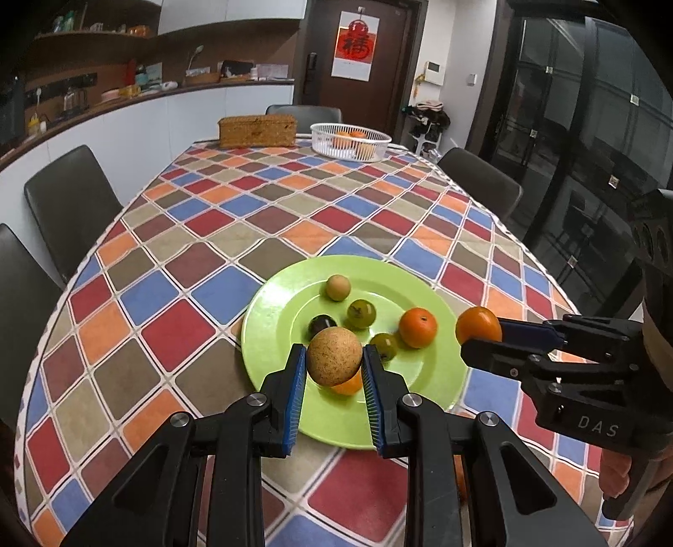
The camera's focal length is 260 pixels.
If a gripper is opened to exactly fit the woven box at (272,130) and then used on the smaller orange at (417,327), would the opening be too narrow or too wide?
too wide
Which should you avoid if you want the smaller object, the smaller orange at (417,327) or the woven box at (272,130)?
the woven box
